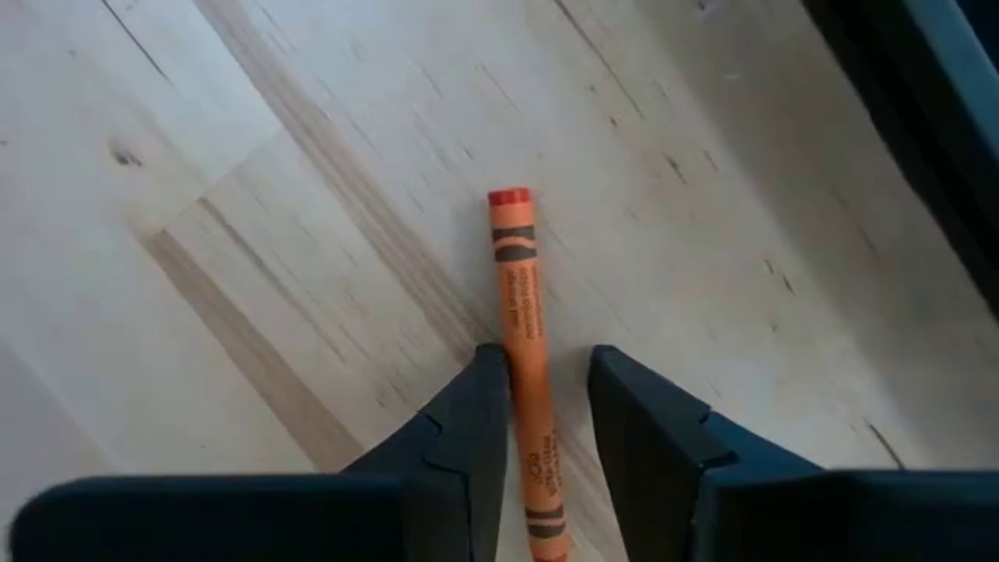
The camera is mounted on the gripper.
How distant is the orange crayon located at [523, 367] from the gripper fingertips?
0.5 in from the fingertips.
